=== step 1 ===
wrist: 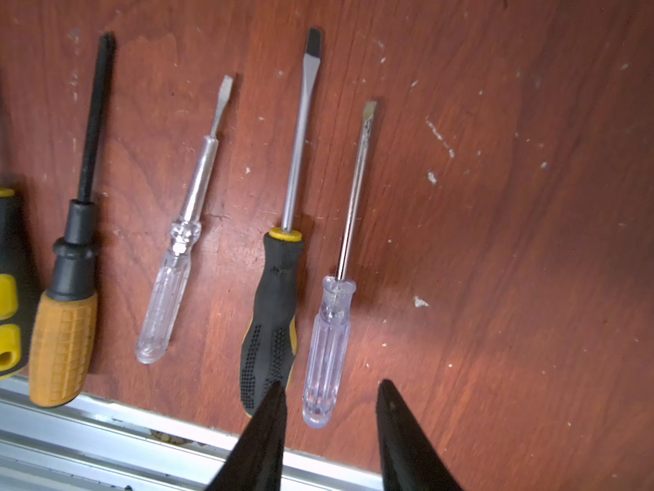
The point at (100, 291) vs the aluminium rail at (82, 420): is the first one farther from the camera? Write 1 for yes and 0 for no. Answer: 0
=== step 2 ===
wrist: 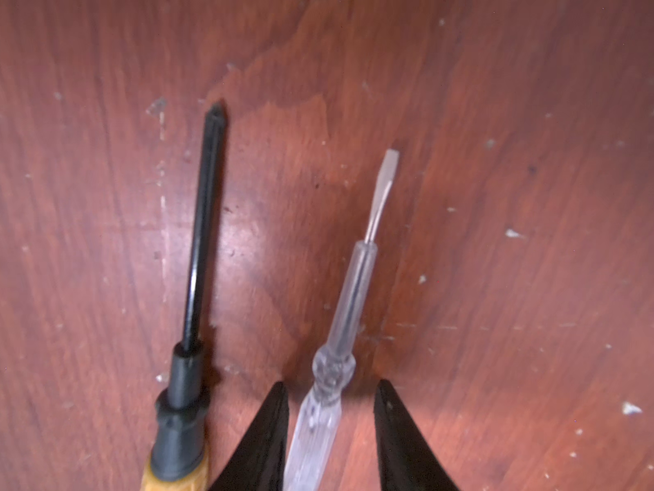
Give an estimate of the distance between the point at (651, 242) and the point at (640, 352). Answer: Approx. 40 millimetres.
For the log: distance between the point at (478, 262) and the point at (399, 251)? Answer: Approx. 25 millimetres.
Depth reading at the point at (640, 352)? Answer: Approx. 92 millimetres.
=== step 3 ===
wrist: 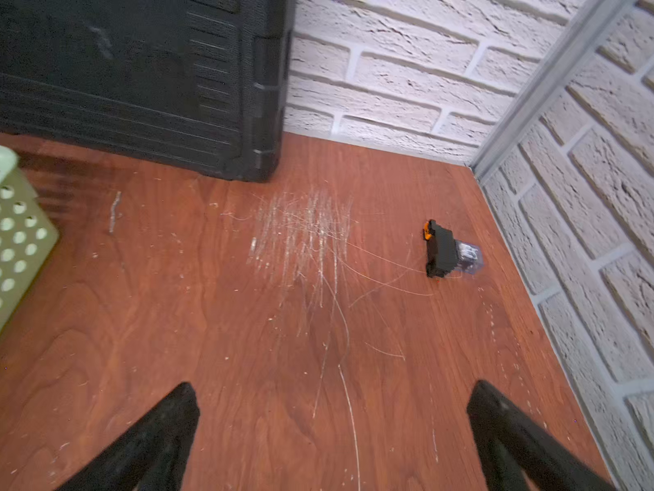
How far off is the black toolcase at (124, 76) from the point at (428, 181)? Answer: Approx. 394 millimetres.
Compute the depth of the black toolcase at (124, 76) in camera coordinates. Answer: Approx. 247 millimetres.
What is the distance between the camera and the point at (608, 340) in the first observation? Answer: Approx. 132 millimetres.
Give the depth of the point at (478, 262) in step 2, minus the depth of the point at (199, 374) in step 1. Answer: -72 millimetres.
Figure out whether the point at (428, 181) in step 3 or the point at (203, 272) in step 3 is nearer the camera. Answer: The point at (203, 272) in step 3.
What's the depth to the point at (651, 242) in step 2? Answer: Approx. 79 millimetres.
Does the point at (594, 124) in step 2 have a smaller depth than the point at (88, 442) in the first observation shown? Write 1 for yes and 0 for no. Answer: 1
